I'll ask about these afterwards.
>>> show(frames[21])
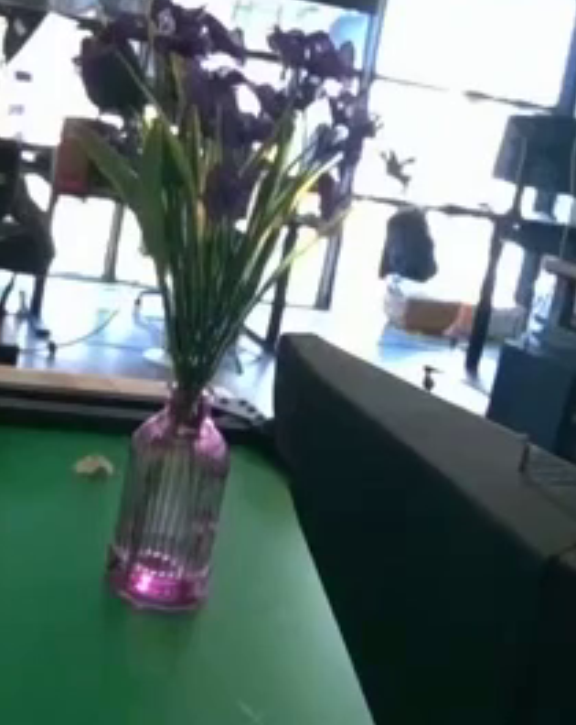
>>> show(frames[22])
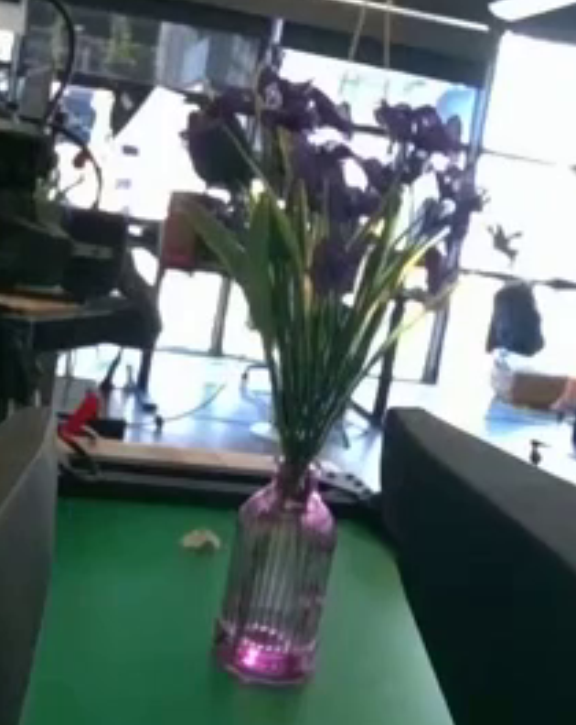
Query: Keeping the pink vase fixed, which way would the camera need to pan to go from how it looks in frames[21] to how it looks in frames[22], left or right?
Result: left
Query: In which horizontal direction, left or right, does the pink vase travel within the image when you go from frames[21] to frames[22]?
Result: right
